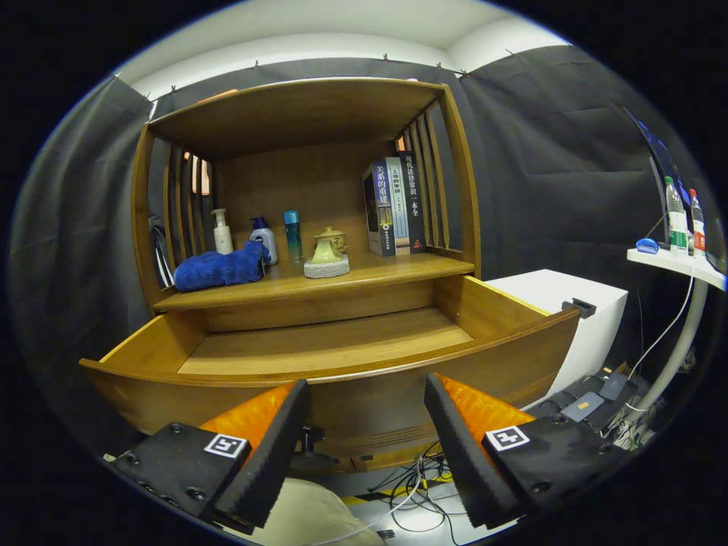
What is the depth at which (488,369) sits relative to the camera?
0.497 feet

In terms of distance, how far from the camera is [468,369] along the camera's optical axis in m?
0.147

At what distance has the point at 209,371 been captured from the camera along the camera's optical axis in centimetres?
30.8

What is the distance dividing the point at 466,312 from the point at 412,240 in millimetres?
244

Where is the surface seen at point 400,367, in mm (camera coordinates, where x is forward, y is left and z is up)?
(139, -22, -65)

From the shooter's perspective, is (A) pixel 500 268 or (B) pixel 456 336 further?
(A) pixel 500 268

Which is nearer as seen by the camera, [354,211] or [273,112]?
[273,112]

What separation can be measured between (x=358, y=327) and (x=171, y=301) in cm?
34.4

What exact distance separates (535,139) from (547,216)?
49.1cm

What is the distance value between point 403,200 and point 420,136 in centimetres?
18.4

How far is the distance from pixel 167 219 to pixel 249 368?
0.359m

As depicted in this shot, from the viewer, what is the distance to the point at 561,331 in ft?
0.524

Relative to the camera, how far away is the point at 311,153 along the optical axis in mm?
632

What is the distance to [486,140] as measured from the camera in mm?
1007

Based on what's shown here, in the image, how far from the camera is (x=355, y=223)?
700 millimetres

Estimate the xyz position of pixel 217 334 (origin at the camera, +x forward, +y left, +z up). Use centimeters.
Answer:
(44.3, 31.0, -14.6)

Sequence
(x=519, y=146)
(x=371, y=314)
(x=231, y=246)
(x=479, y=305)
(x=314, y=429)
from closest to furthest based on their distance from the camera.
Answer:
(x=314, y=429) < (x=479, y=305) < (x=371, y=314) < (x=231, y=246) < (x=519, y=146)

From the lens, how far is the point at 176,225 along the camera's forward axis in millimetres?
398

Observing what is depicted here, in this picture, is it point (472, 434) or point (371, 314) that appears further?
point (371, 314)

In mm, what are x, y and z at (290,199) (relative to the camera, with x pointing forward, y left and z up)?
(652, 205, 238)

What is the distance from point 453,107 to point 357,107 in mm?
202

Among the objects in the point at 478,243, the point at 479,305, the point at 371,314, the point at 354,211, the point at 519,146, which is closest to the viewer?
the point at 479,305

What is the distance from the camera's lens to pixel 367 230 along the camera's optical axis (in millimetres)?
710
